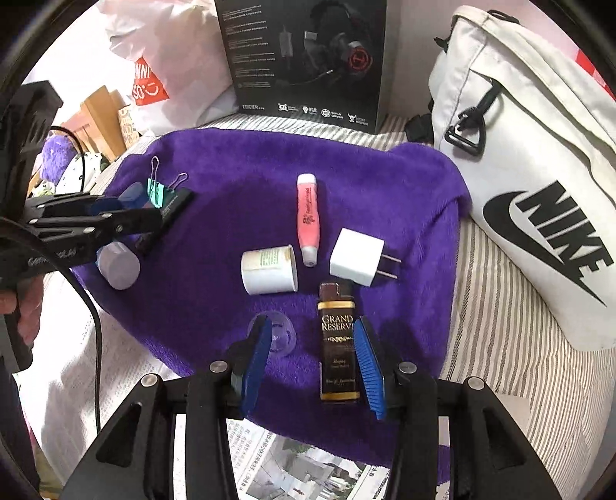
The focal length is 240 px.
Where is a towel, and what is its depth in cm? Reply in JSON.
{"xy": [187, 306], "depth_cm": 15.8}
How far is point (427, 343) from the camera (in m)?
0.113
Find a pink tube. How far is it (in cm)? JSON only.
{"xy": [308, 231], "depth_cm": 16.8}
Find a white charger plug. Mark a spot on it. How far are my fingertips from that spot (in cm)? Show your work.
Where the fingertips would meet: at (314, 327), depth ≈ 12.9 cm
White charger plug: at (358, 252), depth ≈ 14.2 cm
Forward = object depth - fingertip depth = 14.2 - 12.9 = 1.3 cm
Right of the fingertips ≈ 2.7 cm
Down from the fingertips ≈ -4.2 cm
Total distance = sqrt(forward^2 + right^2 + down^2) = sqrt(1.3^2 + 2.7^2 + (-4.2)^2) = 5.2 cm
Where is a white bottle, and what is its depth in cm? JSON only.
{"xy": [118, 264], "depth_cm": 14.8}
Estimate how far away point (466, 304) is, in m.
0.152
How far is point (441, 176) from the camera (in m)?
0.159
